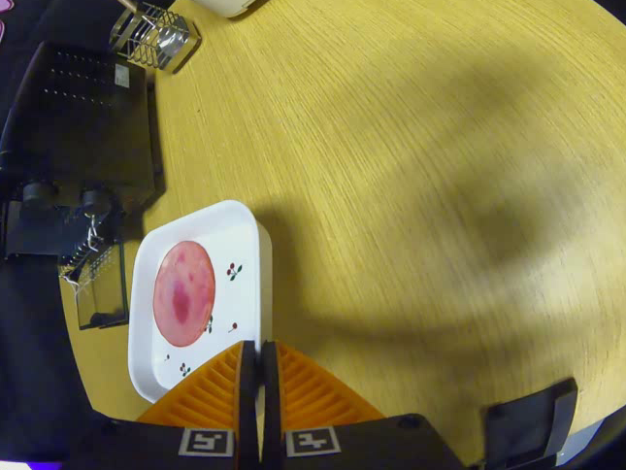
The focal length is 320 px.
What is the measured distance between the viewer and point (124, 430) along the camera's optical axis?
5.9 cm

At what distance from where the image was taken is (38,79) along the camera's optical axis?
210 mm

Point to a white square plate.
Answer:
(242, 242)

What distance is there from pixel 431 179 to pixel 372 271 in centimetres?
7.9

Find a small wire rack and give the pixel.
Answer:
(154, 36)

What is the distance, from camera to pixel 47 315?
0.87 m

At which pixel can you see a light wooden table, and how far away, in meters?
(431, 145), 0.189 meters

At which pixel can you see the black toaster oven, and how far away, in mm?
[77, 145], 247 mm

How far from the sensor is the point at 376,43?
0.20 meters

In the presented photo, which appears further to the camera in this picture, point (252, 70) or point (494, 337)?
point (252, 70)

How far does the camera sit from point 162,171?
1.165 ft

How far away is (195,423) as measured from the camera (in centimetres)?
7.8

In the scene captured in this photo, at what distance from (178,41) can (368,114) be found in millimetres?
296

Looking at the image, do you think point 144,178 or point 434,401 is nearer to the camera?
point 434,401

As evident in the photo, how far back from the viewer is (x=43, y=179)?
216 mm

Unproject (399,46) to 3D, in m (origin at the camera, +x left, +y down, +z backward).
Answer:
(-0.072, -0.160, -0.195)

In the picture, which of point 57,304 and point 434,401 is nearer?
point 434,401

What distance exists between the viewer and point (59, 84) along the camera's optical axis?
0.772 feet

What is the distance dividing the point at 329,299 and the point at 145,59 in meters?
0.41

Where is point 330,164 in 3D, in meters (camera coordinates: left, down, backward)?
(-0.014, -0.059, -0.229)

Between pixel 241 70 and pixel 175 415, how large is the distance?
33.5 centimetres
